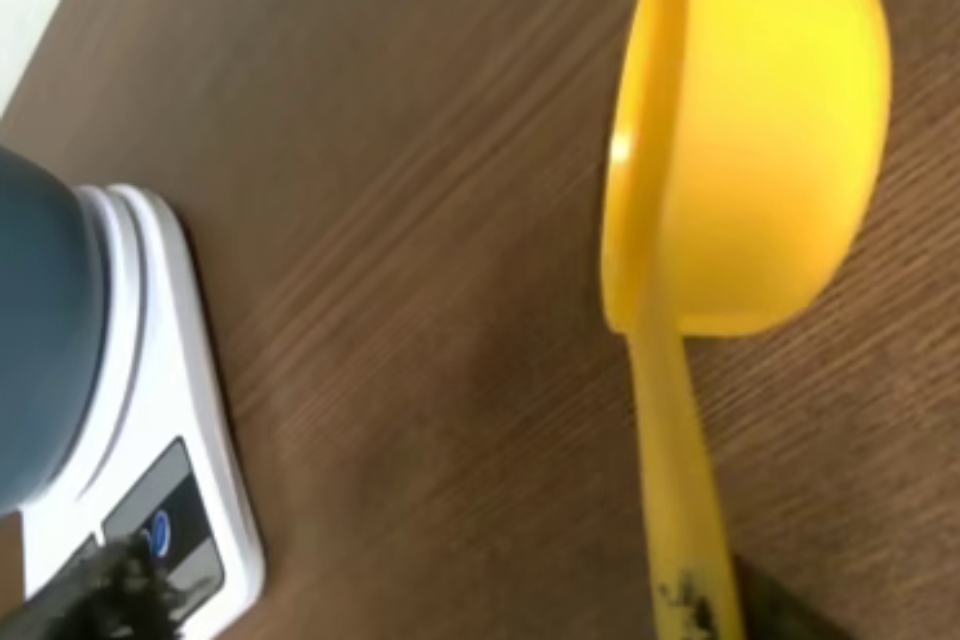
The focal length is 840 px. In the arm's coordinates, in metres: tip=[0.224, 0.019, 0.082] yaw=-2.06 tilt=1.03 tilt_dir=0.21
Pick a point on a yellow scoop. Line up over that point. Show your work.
Yellow scoop: pixel (754, 86)
Going straight down, the gripper lands at: (795, 560)
Offset right in the image ≈ 0.028 m, after correcting for the viewing angle (in raw pixels, the point is left of the landing spot)
Offset up in the image ≈ 0.065 m
Image right, in the arm's axes = (cos(yaw), sin(yaw)) = (cos(-2.06), sin(-2.06)) = (-0.470, -0.883)
Image up, in the arm's axes = (-sin(yaw), cos(yaw)) = (0.883, -0.470)
Move = offset right · image right + offset up · image up = 0.028 · (-0.470, -0.883) + 0.065 · (0.883, -0.470) = (0.044, -0.055) m
Target = tip + move = (0.224, 0.019) + (0.044, -0.055) = (0.268, -0.036) m
Length of the move = √(0.044² + (-0.055)²) = 0.070 m
Lined up before moving (within 0.02 m)? 0.070 ≥ 0.02, so no
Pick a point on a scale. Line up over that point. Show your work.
Scale: pixel (145, 481)
Going straight down, the gripper lands at: (795, 560)
Offset right in the image ≈ -0.226 m
Offset up in the image ≈ 0.019 m
Image right, in the arm's axes = (cos(yaw), sin(yaw)) = (cos(-2.06), sin(-2.06)) = (-0.470, -0.883)
Image up, in the arm's axes = (-sin(yaw), cos(yaw)) = (0.883, -0.470)
Move = offset right · image right + offset up · image up = -0.226 · (-0.470, -0.883) + 0.019 · (0.883, -0.470) = (0.123, 0.191) m
Target = tip + move = (0.224, 0.019) + (0.123, 0.191) = (0.347, 0.210) m
Length of the move = √(0.123² + 0.191²) = 0.227 m
Lined up before moving (within 0.02 m)? 0.227 ≥ 0.02, so no
